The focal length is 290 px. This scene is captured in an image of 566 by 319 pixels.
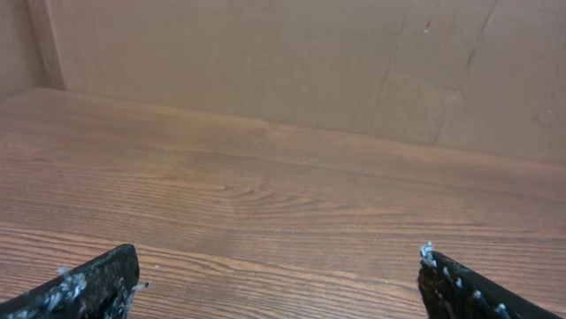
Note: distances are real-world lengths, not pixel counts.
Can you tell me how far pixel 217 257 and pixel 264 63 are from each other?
1.319 ft

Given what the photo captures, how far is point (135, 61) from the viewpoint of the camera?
0.59 metres

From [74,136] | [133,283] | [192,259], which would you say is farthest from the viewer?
[74,136]

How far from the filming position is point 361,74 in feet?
1.87

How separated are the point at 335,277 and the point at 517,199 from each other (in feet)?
1.26

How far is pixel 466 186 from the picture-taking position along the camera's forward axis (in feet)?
1.61

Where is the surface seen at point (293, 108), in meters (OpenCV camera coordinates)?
(0.019, -0.110, 0.612)

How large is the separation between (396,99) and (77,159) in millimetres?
574

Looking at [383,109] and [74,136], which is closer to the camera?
[74,136]

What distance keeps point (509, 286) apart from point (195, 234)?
1.159 ft

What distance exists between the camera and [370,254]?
1.077 ft

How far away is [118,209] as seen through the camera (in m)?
0.34

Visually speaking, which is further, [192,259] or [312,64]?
[312,64]

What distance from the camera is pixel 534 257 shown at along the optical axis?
35.9cm

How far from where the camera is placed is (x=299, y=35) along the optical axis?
0.54 metres

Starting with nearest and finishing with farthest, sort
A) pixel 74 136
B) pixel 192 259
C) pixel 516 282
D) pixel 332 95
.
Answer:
pixel 192 259
pixel 516 282
pixel 74 136
pixel 332 95

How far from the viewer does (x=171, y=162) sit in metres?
0.44

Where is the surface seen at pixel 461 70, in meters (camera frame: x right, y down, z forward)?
(0.344, -0.174, 0.553)

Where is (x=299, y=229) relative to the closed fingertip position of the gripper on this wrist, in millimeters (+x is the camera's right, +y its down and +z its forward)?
(19, 50, 256)

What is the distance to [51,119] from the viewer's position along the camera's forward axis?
512 mm

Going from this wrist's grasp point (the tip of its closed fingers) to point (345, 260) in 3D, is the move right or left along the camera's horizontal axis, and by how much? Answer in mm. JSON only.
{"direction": "right", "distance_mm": 69}

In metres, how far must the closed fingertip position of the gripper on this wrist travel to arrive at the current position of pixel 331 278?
0.22

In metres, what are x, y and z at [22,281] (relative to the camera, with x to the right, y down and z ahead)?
(-0.231, 0.107, 0.251)

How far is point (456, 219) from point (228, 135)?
399 millimetres

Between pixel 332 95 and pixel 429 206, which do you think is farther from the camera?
pixel 332 95

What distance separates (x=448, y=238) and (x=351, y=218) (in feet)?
0.41

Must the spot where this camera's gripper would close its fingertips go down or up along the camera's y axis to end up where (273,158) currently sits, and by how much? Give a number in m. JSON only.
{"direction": "up", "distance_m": 0.037}
